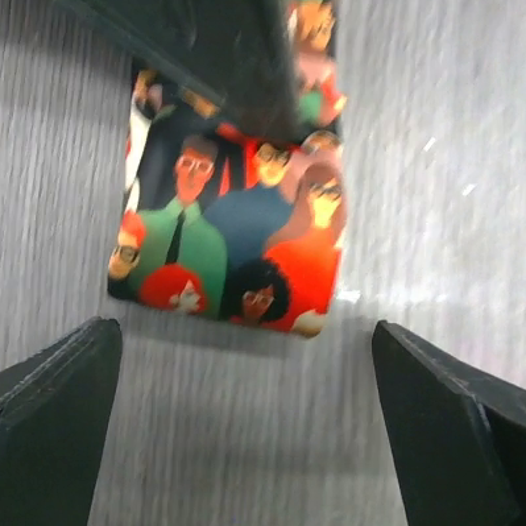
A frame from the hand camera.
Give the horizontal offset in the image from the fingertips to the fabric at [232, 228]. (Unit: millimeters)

Maybe 3 millimeters left.

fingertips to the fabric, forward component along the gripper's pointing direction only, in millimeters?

Approximately 12 millimeters.

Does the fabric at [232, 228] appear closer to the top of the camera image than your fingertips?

Yes.

